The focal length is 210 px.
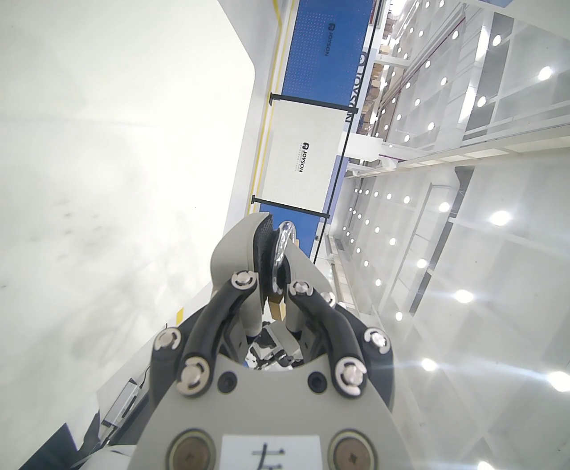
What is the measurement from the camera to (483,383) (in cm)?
576.3

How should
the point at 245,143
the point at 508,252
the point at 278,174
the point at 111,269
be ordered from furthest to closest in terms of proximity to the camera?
the point at 508,252 > the point at 278,174 > the point at 245,143 > the point at 111,269

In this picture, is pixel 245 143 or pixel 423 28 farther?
pixel 423 28

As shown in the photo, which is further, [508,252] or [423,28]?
[423,28]

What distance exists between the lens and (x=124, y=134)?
0.742 ft

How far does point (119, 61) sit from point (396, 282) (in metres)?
11.131

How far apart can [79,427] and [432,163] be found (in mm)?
11324

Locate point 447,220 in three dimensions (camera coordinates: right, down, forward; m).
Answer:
(6.923, -0.622, 8.398)

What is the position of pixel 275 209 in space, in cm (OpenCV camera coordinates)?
(-1.6, -39.8, 326.7)

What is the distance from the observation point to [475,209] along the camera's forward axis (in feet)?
23.317

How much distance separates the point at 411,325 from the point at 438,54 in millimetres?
10485

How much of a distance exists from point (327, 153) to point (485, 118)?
24.599ft

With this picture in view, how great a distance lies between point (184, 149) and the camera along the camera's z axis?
1.104 ft

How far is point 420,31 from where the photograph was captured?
743.0 cm

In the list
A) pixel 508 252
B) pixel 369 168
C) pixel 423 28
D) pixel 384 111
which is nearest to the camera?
pixel 508 252

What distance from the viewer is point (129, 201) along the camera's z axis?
262mm

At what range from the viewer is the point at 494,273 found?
20.806 ft

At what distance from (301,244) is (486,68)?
28.547 feet

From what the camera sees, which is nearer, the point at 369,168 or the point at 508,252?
the point at 508,252

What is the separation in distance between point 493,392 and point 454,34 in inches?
458.14

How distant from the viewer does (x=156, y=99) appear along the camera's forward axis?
0.251 meters

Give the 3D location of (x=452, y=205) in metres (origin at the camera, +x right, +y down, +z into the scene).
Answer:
(7.044, -1.188, 8.276)

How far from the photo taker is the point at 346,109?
2.627 metres
